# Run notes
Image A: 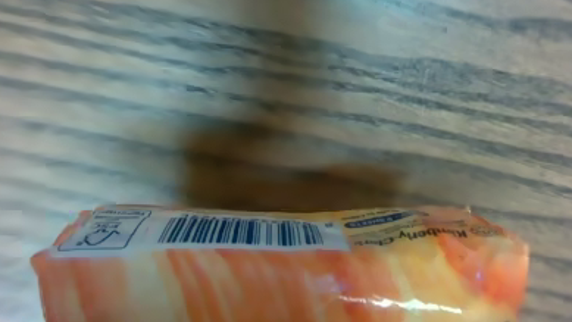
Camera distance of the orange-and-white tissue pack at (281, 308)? About 70 mm
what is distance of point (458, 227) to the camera About 79 mm
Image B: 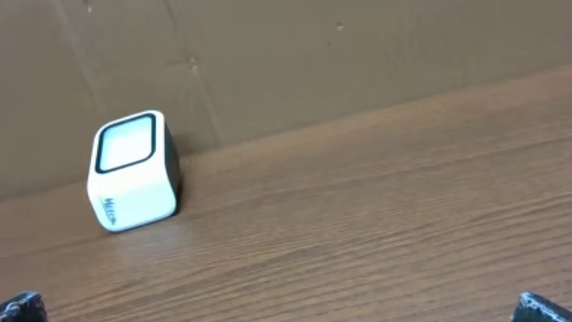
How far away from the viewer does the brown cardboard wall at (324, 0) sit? About 570 mm
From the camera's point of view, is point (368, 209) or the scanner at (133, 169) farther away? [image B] The scanner at (133, 169)
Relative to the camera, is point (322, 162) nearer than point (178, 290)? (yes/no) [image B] No
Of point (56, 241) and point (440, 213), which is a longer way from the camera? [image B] Point (56, 241)
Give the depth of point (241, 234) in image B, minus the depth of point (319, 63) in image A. 347 mm
